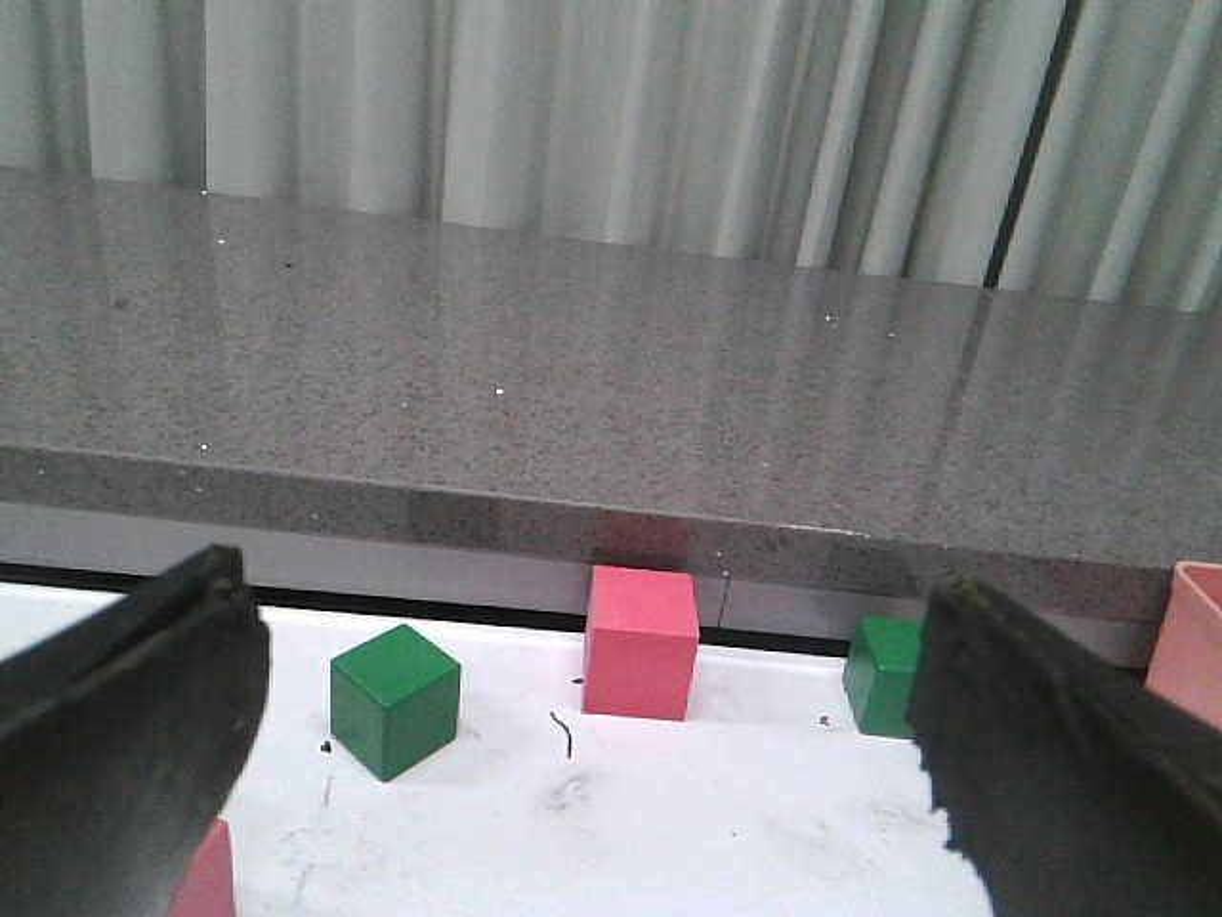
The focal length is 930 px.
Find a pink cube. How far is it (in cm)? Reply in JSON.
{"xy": [642, 625], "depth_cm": 51.1}
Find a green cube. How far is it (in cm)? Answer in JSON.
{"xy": [392, 682], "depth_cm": 46.5}
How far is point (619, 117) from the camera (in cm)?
106.7
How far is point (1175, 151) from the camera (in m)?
1.111
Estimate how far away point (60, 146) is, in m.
1.105
